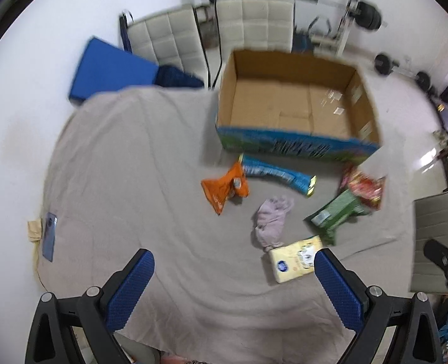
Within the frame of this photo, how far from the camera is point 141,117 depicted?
1.648 feet

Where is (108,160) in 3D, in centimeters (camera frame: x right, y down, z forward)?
(-31.9, -6.2, 46.8)

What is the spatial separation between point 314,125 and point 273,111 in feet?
0.347

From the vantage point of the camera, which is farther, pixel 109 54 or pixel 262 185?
pixel 109 54

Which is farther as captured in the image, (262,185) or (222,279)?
(262,185)

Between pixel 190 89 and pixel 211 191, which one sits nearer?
pixel 211 191

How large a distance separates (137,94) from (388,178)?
2.522ft

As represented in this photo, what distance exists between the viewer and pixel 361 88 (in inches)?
13.34

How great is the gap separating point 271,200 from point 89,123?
2.041 ft

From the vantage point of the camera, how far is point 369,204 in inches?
13.13

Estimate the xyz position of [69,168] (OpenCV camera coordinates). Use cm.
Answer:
(-50.8, -5.3, 48.1)

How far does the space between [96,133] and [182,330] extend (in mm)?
592

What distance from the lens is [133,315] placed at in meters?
0.327

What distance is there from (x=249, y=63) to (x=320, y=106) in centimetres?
21.7

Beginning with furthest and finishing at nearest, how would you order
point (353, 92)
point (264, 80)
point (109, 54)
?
point (109, 54) → point (264, 80) → point (353, 92)

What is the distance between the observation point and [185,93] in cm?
51.4

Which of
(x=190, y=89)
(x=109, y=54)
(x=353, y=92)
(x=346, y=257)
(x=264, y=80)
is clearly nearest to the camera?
(x=346, y=257)

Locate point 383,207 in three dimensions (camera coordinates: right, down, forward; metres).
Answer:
(0.371, 0.055, 0.336)

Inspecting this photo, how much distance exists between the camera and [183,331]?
0.308 metres

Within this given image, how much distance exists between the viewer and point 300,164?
40.0cm

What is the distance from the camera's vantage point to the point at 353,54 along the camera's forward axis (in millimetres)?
1494

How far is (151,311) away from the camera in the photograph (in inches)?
12.94

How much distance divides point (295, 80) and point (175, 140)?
36.6 centimetres
